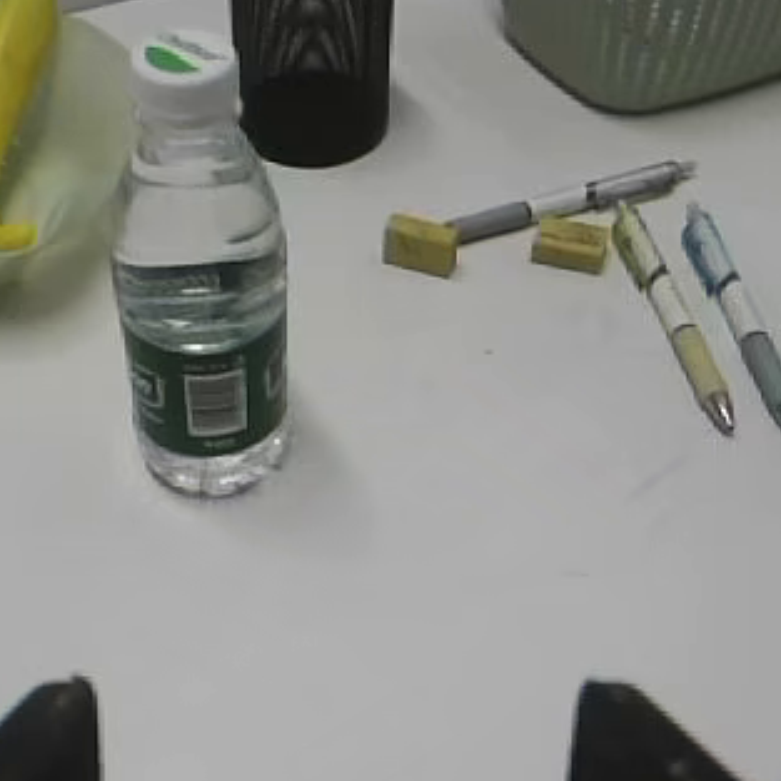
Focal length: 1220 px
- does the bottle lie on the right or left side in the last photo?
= left
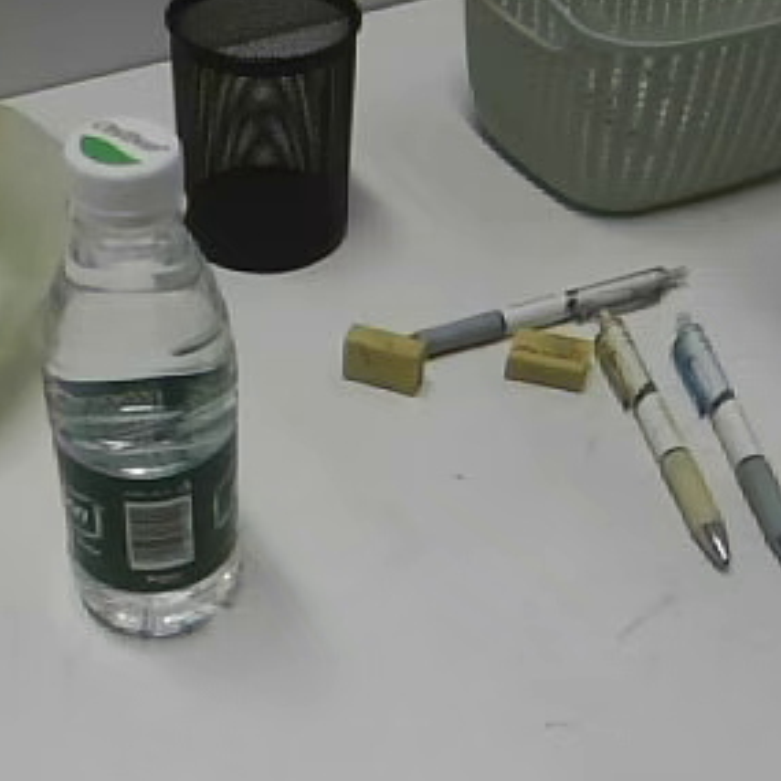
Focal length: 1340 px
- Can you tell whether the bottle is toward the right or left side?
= left
